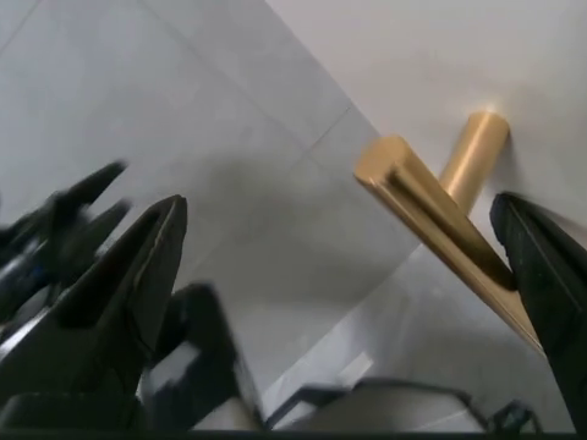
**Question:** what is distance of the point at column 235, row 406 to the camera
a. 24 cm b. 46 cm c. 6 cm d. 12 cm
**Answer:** b

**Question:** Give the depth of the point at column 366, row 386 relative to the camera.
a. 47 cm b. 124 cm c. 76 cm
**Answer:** c

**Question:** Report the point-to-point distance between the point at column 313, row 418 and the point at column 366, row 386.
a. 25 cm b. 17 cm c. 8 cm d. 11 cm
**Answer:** d

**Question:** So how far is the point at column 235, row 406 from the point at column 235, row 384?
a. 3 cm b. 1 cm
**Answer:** a

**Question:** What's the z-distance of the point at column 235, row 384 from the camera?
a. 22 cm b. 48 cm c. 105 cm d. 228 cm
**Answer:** b

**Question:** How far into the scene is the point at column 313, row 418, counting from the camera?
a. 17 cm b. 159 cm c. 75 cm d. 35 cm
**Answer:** c

